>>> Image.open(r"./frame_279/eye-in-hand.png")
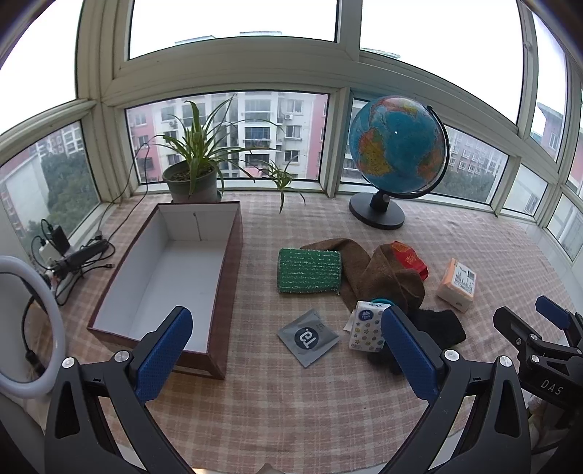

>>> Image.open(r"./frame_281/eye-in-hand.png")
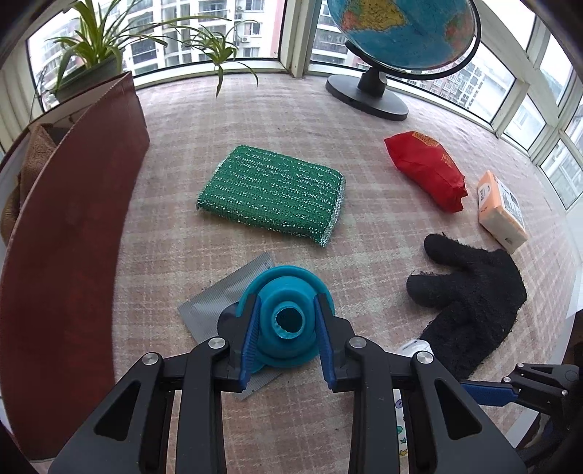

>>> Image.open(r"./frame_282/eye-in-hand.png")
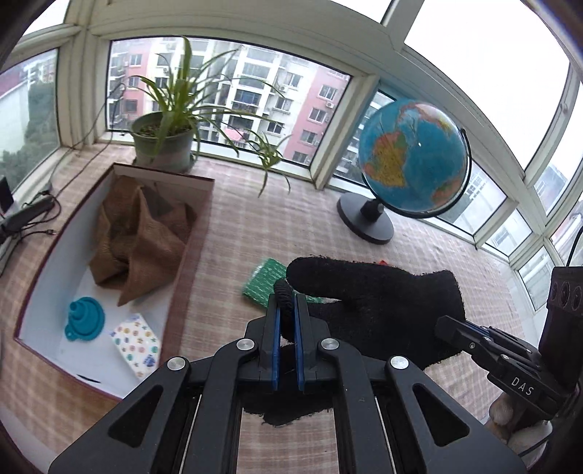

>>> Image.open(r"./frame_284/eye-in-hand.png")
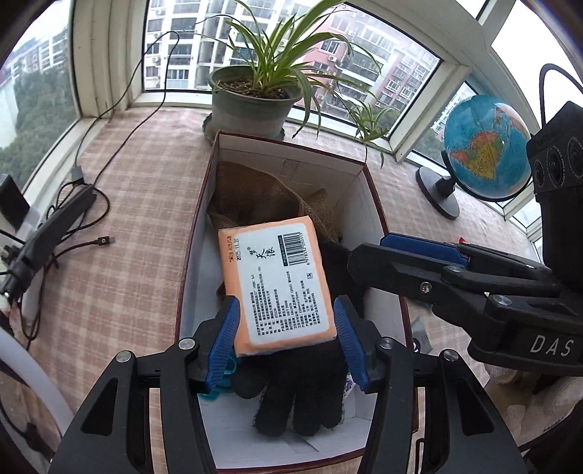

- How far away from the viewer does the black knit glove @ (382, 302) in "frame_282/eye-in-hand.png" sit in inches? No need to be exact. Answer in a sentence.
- The distance from the camera to the black knit glove @ (382, 302) in "frame_282/eye-in-hand.png" comes out to 6 inches.
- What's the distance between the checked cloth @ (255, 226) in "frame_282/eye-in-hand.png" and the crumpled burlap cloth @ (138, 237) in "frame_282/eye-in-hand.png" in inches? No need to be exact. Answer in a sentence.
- The distance of the checked cloth @ (255, 226) in "frame_282/eye-in-hand.png" from the crumpled burlap cloth @ (138, 237) in "frame_282/eye-in-hand.png" is about 9 inches.
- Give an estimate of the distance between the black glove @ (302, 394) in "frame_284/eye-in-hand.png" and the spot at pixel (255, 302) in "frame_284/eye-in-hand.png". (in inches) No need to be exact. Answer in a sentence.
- The black glove @ (302, 394) in "frame_284/eye-in-hand.png" and the spot at pixel (255, 302) in "frame_284/eye-in-hand.png" are 4 inches apart.
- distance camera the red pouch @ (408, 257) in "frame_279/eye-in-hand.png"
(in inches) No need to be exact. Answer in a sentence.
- The camera is separated from the red pouch @ (408, 257) in "frame_279/eye-in-hand.png" by 16 inches.
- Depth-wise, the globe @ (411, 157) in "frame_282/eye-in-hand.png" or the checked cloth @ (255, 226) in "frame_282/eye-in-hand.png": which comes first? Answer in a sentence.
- Between the checked cloth @ (255, 226) in "frame_282/eye-in-hand.png" and the globe @ (411, 157) in "frame_282/eye-in-hand.png", the nearer to the camera turns out to be the globe.
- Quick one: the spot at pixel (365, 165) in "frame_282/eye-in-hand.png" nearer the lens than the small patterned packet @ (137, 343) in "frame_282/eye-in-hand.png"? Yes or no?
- No.
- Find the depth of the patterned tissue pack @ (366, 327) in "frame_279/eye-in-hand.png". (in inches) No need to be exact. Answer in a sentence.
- The depth of the patterned tissue pack @ (366, 327) in "frame_279/eye-in-hand.png" is 11 inches.
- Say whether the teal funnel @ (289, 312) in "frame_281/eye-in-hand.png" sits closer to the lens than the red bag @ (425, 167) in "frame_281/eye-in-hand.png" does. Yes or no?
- Yes.
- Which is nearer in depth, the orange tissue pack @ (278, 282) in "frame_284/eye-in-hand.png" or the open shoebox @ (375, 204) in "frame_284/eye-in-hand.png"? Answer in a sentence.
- When the orange tissue pack @ (278, 282) in "frame_284/eye-in-hand.png" and the open shoebox @ (375, 204) in "frame_284/eye-in-hand.png" are compared by distance to the camera, the closer is the orange tissue pack.
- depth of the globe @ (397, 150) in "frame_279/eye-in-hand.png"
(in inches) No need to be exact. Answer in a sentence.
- Measured from the camera, the globe @ (397, 150) in "frame_279/eye-in-hand.png" is 15 inches away.
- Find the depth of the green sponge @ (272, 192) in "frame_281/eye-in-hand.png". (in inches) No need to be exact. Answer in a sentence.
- The camera sees the green sponge @ (272, 192) in "frame_281/eye-in-hand.png" at a depth of 7 inches.
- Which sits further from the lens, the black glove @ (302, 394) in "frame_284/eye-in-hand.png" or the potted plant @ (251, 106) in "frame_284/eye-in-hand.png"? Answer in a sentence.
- Of the potted plant @ (251, 106) in "frame_284/eye-in-hand.png" and the black glove @ (302, 394) in "frame_284/eye-in-hand.png", the more remote from the camera is the potted plant.
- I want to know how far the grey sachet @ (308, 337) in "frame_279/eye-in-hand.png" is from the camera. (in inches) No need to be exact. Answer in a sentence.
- The distance from the camera to the grey sachet @ (308, 337) in "frame_279/eye-in-hand.png" is 13 inches.
